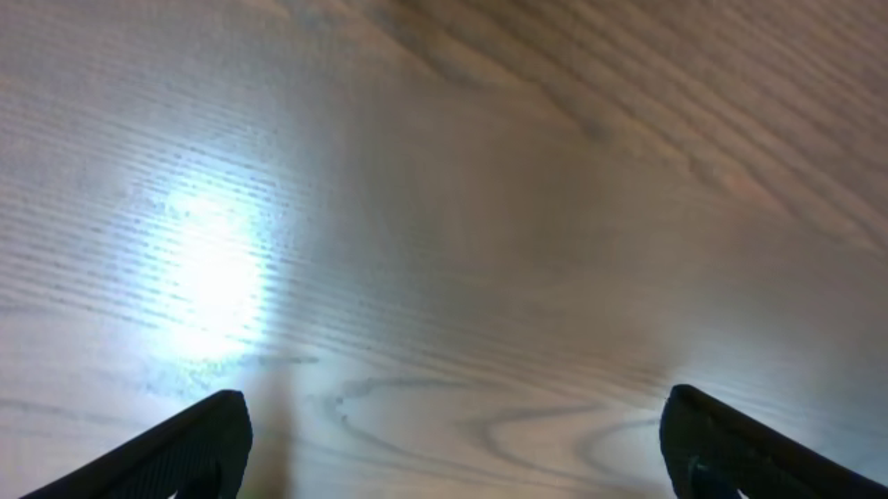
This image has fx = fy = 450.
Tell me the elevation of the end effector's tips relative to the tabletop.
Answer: 0.170 m
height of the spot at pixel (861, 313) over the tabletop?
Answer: 0.000 m
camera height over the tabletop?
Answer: 0.243 m
